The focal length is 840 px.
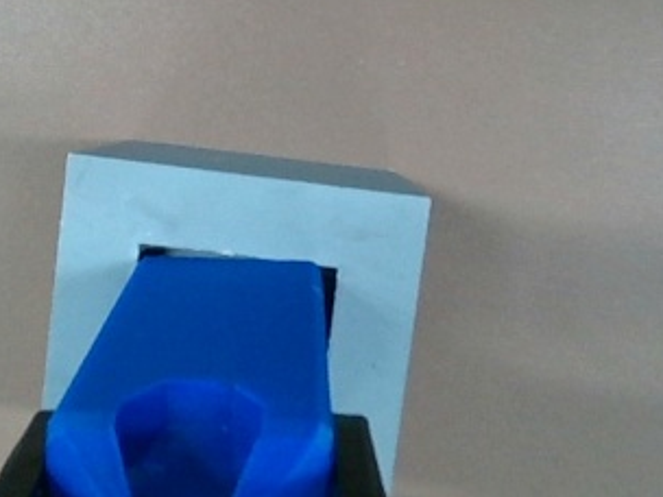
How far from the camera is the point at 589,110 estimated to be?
0.282 metres

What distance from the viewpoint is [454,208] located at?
284mm

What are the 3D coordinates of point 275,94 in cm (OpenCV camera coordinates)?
(-1.9, -5.1, 27.5)

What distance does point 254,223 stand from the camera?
0.669 ft

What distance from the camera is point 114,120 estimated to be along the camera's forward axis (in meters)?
0.274

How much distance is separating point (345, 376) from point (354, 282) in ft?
0.075

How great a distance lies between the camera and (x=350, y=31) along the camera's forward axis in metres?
0.273

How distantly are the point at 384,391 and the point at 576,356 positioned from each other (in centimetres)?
10.8

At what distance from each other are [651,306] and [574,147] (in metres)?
0.060

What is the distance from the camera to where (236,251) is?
0.670ft

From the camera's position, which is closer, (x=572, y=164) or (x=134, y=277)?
(x=134, y=277)

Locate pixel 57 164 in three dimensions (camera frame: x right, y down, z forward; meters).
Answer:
(-0.092, -0.028, 0.276)

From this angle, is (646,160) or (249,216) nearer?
(249,216)

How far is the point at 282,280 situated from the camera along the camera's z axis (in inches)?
7.59

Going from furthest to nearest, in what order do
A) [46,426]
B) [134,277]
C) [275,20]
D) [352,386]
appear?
[275,20], [352,386], [134,277], [46,426]

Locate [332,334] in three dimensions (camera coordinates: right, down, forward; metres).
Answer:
(0.000, 0.020, 0.208)

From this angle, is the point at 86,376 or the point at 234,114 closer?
the point at 86,376

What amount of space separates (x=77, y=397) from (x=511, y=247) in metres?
0.182

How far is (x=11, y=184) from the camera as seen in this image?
27.6 centimetres

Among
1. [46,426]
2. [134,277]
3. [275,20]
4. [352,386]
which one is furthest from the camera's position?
[275,20]

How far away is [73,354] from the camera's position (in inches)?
7.95

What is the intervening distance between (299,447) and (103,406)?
3.2 cm

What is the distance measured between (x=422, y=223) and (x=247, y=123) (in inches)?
3.65
